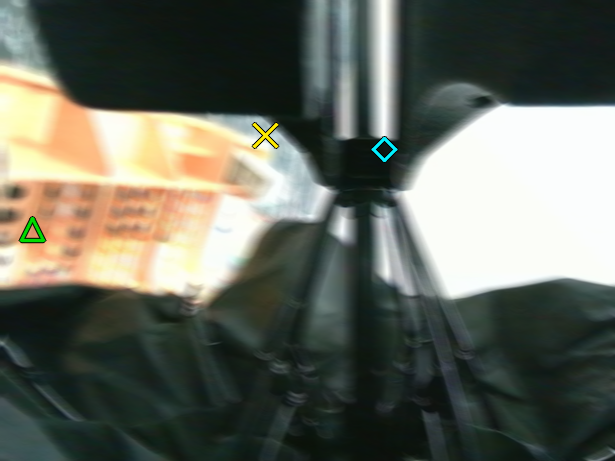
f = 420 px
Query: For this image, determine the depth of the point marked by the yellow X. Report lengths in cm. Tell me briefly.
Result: Around 70.5 cm.
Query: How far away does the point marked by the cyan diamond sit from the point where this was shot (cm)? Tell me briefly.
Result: 12.5 cm or so.
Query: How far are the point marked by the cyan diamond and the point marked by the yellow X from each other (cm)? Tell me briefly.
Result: My estimate is 60.3 cm.
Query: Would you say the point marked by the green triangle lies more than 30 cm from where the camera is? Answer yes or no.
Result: yes
